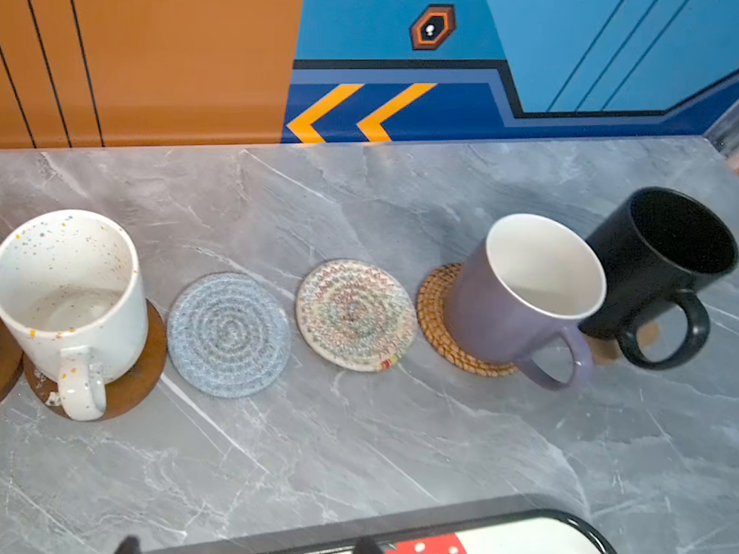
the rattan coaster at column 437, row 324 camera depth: 44.1 cm
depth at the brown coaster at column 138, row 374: 32.4 cm
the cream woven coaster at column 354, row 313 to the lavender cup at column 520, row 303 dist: 12.9 cm
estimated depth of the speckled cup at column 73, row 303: 32.4 cm
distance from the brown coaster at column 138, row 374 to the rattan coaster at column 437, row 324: 26.0 cm
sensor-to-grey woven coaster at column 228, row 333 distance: 37.1 cm
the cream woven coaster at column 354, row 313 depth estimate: 41.8 cm
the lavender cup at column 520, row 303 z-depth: 36.2 cm
